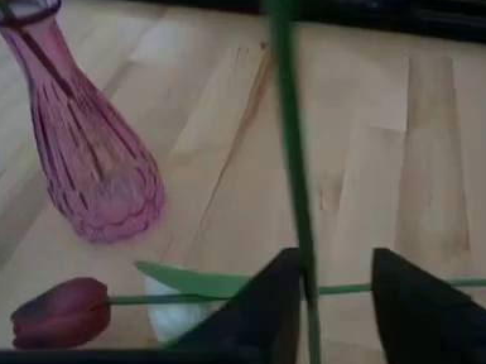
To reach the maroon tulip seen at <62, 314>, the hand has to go left.
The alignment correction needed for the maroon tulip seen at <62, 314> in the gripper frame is 0.130 metres to the left and 0.068 metres down.
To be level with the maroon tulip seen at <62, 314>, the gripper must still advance 0.074 metres.
